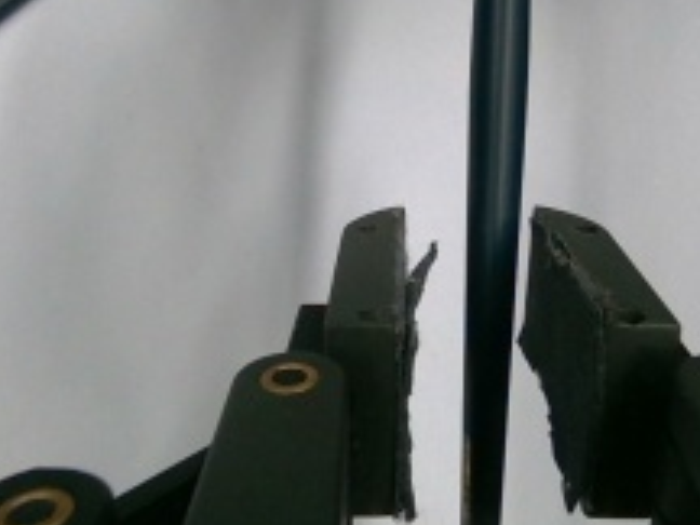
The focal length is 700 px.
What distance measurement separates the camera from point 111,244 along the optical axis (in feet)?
0.63

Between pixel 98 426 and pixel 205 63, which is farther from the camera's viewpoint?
pixel 205 63

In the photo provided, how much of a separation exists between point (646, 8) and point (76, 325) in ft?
0.63

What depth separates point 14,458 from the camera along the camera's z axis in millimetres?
176

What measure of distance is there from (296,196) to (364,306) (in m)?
0.12

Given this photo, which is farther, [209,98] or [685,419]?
[209,98]

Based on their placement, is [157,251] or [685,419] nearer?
[685,419]

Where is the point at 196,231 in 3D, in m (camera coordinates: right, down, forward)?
(-0.041, -0.009, 0.192)

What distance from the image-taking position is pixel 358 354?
0.08 metres

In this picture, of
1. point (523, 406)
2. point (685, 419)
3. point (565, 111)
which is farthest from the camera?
point (565, 111)

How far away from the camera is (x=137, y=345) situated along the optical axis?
0.18 m

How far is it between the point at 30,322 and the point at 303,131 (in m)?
0.09

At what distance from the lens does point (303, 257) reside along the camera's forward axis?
0.19 m

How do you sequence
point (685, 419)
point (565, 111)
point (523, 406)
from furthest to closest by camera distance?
point (565, 111) > point (523, 406) > point (685, 419)

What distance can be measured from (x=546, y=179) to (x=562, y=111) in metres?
0.02

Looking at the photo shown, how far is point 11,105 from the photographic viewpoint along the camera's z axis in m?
0.20

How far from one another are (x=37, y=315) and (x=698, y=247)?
0.18 meters

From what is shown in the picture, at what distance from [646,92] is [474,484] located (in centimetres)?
15.3

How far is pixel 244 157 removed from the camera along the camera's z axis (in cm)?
19.8

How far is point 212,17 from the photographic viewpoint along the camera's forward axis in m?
0.21

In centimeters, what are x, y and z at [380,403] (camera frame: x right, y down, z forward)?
(0.4, 1.5, 7.8)

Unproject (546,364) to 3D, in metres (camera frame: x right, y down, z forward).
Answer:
(0.028, 0.014, 0.097)

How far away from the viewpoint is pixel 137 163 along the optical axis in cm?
19.8
